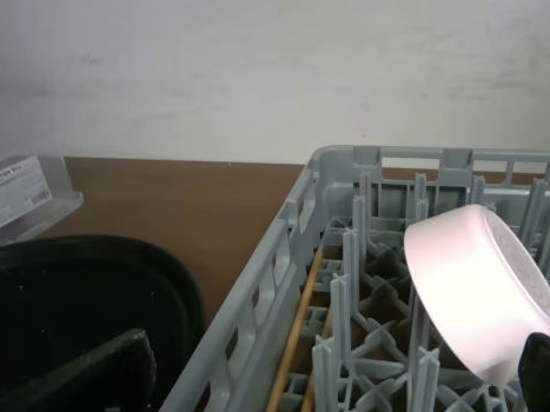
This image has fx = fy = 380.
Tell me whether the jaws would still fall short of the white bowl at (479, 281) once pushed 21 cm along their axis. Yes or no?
No
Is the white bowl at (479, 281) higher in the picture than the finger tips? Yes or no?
Yes
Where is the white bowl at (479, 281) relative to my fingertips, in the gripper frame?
Right by 8.2 cm, down by 5.3 cm and forward by 10.6 cm
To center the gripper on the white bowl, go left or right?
Right
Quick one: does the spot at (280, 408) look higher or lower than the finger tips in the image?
Lower
